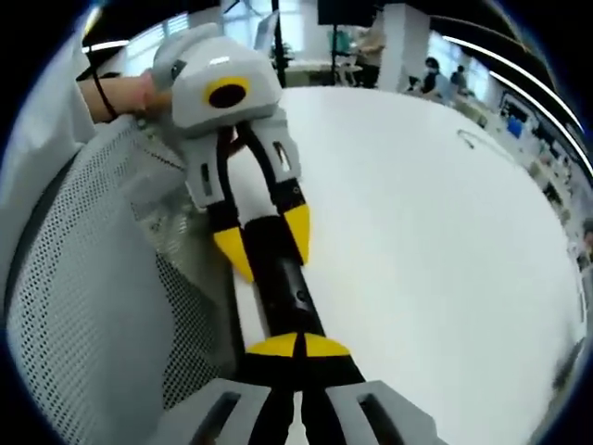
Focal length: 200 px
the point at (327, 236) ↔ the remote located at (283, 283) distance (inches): 2.8
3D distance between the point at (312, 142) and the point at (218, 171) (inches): 8.5
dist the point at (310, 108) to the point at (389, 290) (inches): 17.6
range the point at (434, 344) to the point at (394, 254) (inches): 3.8
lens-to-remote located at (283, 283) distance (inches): 5.6
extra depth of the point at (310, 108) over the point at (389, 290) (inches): 9.9
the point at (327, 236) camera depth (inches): 7.5
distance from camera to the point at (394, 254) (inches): 6.9
